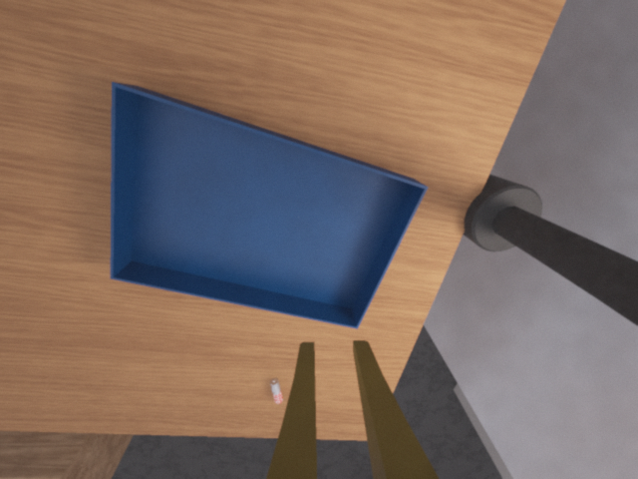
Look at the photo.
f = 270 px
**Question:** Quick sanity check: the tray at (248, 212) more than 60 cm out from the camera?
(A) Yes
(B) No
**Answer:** B

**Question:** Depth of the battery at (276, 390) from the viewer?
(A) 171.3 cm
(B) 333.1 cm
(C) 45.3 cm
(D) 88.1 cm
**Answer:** C

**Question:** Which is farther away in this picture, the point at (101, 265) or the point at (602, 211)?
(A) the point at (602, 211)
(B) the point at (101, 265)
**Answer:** A

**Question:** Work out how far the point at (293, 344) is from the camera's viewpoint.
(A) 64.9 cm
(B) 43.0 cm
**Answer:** B

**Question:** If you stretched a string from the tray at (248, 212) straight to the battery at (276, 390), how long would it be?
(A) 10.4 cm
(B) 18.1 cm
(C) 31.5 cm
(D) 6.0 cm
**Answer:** C

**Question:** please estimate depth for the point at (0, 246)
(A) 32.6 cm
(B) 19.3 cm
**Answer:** A

